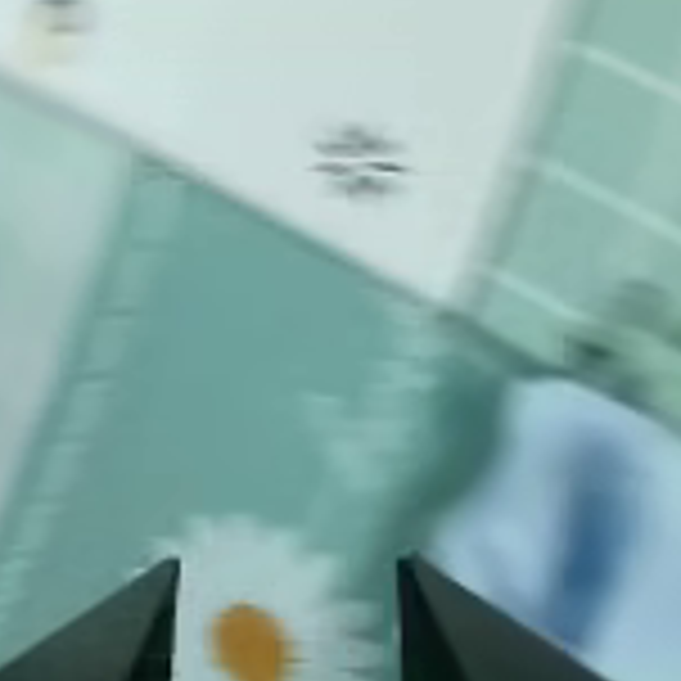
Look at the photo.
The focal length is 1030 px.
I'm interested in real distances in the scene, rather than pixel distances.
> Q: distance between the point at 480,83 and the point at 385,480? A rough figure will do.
17 centimeters
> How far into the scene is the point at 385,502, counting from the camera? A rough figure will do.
44 centimeters
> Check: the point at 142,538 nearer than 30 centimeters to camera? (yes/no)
No
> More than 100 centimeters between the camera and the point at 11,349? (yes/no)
No
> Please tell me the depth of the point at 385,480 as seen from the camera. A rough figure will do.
44 centimeters
